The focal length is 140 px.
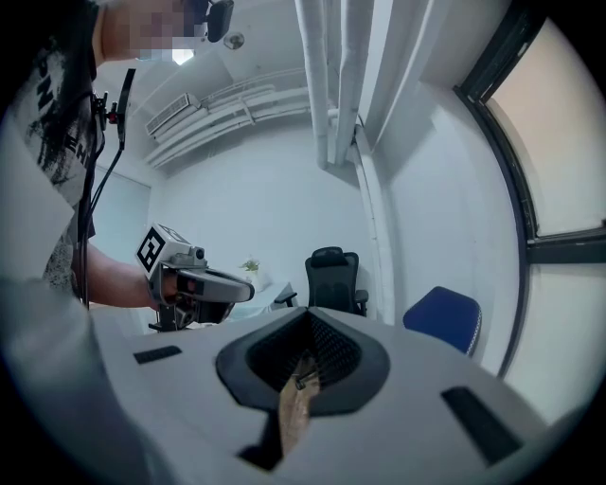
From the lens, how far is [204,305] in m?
0.190

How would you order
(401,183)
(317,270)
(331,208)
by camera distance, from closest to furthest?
1. (401,183)
2. (317,270)
3. (331,208)

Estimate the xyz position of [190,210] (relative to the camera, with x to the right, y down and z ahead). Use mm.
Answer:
(-1727, -420, 1794)

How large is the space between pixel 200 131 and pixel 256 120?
0.890 meters

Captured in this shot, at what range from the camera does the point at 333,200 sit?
1537 mm

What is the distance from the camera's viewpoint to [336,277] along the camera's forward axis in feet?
4.192

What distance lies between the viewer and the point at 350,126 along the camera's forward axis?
92.5 centimetres

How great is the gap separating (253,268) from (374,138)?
1.668m

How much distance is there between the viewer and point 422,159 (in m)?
0.610

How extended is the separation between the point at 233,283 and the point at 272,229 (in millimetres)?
1463

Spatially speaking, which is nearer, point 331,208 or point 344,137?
point 344,137

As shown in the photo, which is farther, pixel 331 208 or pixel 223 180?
pixel 223 180

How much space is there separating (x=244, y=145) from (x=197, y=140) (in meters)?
0.735

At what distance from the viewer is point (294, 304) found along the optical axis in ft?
4.634

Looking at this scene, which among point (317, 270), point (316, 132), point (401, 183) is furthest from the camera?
point (317, 270)

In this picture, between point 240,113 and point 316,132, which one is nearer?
point 316,132

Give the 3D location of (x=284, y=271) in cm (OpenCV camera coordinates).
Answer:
(-23.1, 36.1, 154.0)

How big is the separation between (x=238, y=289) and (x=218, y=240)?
1839mm

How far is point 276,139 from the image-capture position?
5.516 ft

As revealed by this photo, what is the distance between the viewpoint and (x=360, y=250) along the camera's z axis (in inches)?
57.61

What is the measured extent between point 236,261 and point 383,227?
62.75 inches

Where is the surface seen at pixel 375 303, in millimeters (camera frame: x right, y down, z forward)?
(761, 707, 1387)

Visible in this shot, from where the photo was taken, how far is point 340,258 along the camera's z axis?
4.165ft
